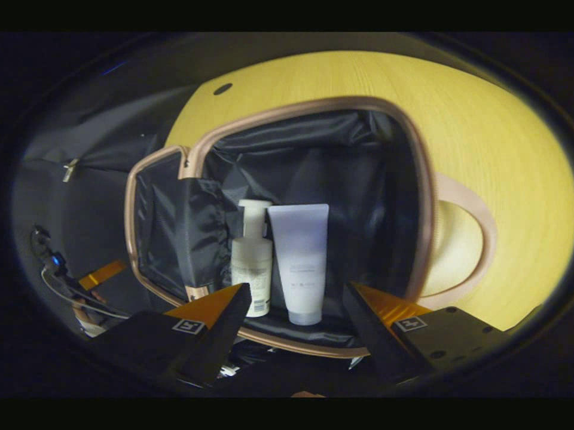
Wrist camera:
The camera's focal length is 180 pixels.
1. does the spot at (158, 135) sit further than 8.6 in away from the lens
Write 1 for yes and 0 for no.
1
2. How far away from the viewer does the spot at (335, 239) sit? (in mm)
197 mm.
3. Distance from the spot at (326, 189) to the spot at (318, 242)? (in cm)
6.8 cm.
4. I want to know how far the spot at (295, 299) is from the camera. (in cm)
18.7 cm.
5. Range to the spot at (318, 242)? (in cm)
19.7 cm.
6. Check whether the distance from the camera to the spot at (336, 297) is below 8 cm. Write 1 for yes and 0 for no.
0
